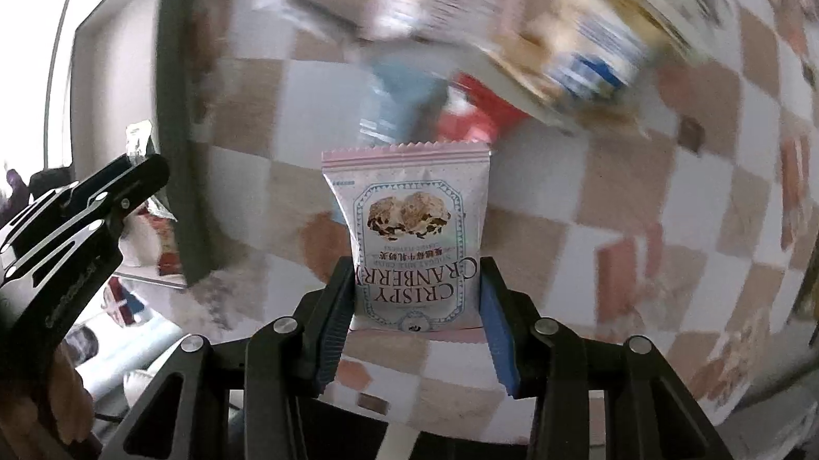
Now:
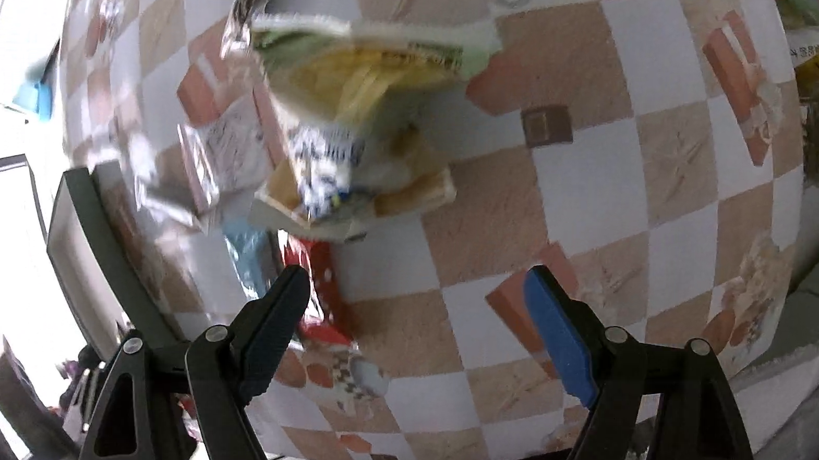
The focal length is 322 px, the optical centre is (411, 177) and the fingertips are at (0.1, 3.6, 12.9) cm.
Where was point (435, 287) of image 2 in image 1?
[567, 220]
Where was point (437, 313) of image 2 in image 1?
[554, 248]
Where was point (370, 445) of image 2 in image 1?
[370, 381]
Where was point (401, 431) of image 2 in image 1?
[422, 373]
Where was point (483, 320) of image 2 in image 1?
[582, 272]
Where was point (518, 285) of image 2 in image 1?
[629, 251]
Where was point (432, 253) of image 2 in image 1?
[582, 185]
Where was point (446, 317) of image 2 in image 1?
[559, 255]
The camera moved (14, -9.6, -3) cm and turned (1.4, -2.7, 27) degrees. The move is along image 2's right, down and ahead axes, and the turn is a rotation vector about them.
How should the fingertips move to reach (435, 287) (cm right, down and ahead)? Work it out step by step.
Same point in image 1: (567, 220)
Lens distortion: too large to triangulate
Depth by eye: about 19.5 cm
Right of the camera: about 1.5 cm
Down from the camera: about 7.0 cm
Offset = (right, down, depth) - fingertips = (1.5, 7.0, 19.5) - (0.1, 3.6, 12.9) = (1.4, 3.4, 6.6) cm
Would the fingertips close on that exact spot? no
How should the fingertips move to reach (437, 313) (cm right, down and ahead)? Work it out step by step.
Same point in image 1: (554, 248)
Lens distortion: too large to triangulate
Depth by eye: about 19.9 cm
Right of the camera: about 1.7 cm
Down from the camera: about 9.0 cm
Offset = (right, down, depth) - fingertips = (1.7, 9.0, 19.9) - (0.1, 3.6, 12.9) = (1.6, 5.4, 7.0) cm
Would the fingertips close on that exact spot? no
